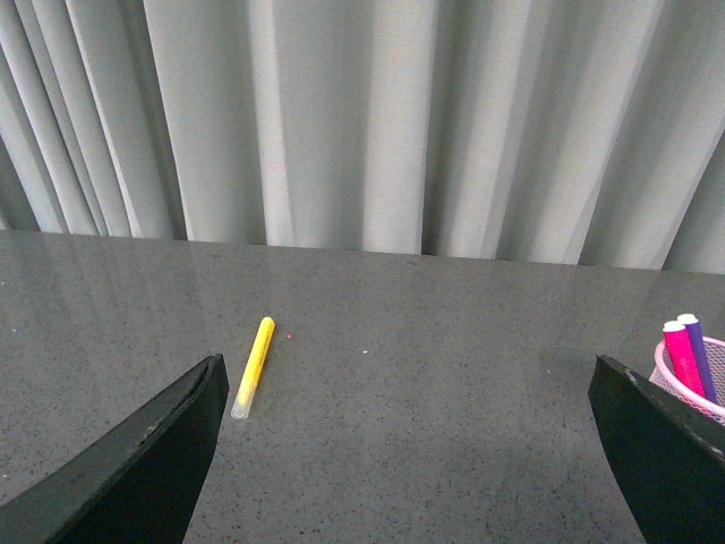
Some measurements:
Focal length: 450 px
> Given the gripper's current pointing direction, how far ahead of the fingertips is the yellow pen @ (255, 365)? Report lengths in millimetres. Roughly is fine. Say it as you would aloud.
two hundred fifty-nine millimetres
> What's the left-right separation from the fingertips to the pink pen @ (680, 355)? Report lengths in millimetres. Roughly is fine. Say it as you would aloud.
two hundred forty millimetres right
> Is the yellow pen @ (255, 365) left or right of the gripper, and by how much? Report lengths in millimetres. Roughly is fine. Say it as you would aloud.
one hundred twelve millimetres left
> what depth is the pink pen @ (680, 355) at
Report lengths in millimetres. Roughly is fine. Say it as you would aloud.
three hundred fifty-one millimetres
